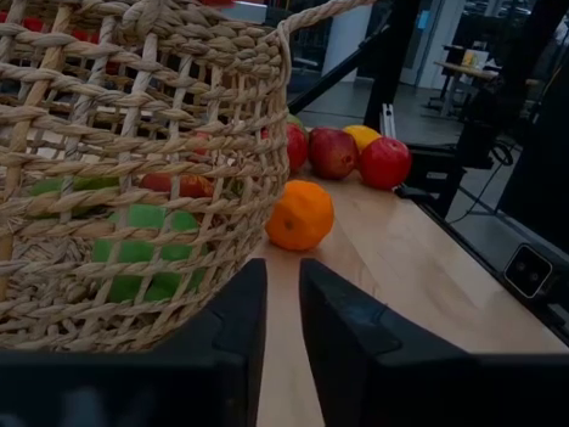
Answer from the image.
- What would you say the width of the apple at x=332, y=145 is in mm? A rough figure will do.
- About 78 millimeters
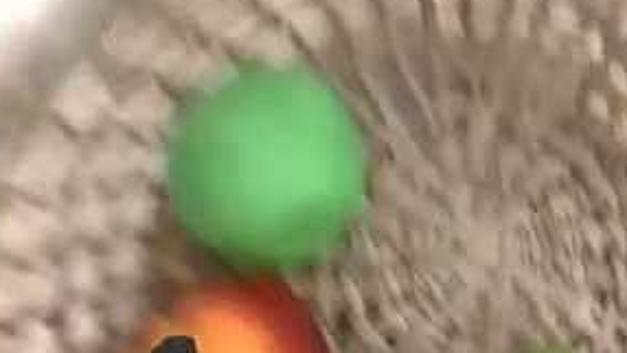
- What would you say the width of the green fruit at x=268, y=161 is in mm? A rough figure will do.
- About 76 millimeters
